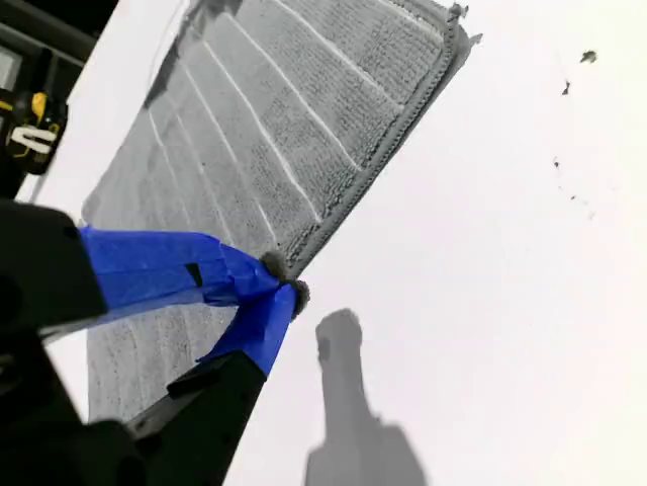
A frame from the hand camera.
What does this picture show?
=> It shows a gripper with blue fingers at the edge of a grey striped cloth on a white surface.
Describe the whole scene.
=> A dark gripper with blue-covered fingertips is at the edge of a grey cloth with pale stripes, which lies on a white surface. A shadow falls on the surface nearby, and a few small dark specks are scattered toward the upper right. A black and yellow object is partly visible at the left edge.
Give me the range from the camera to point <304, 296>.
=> In this image, the depth of point <304, 296> is roughly 16.5 centimeters.
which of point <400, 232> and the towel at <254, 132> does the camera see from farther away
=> Of point <400, 232> and the towel at <254, 132>, the camera is farther from the towel at <254, 132>.
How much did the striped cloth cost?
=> I can't tell what it cost from the photo.
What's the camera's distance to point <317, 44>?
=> From the look of it, point <317, 44> is 20.3 centimeters from the camera.
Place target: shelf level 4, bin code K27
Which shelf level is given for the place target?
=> The place target is on shelf level 4.
